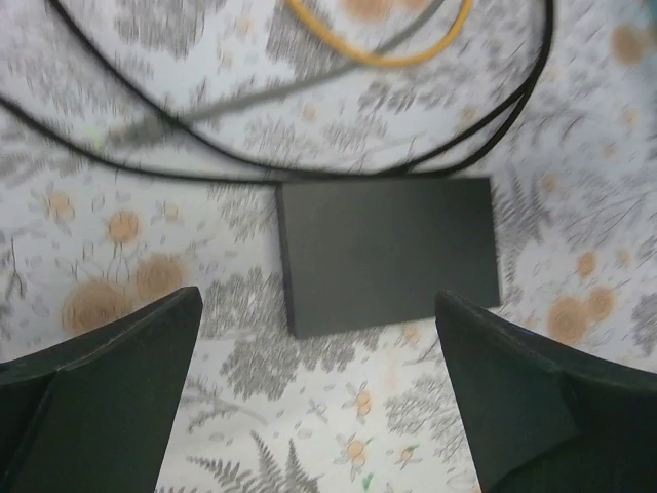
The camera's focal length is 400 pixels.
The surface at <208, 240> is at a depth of twenty-six centimetres.
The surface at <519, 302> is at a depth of thirty-three centimetres.
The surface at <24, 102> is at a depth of twenty-four centimetres.
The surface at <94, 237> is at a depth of twenty-five centimetres.
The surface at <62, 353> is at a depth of eight centimetres.
